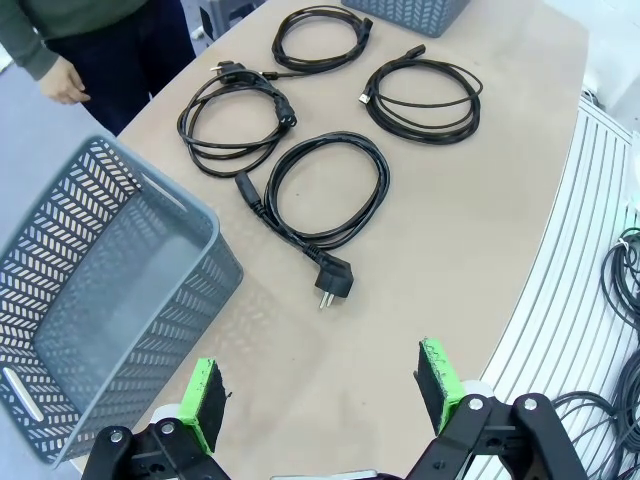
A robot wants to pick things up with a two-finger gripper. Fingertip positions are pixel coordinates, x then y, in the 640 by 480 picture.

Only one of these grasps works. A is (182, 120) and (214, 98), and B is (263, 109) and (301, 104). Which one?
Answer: B

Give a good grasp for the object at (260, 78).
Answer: [[262, 103], [289, 93]]

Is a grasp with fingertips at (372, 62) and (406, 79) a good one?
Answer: Yes

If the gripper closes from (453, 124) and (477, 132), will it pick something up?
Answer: No

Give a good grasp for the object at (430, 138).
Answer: [[464, 114], [486, 122]]

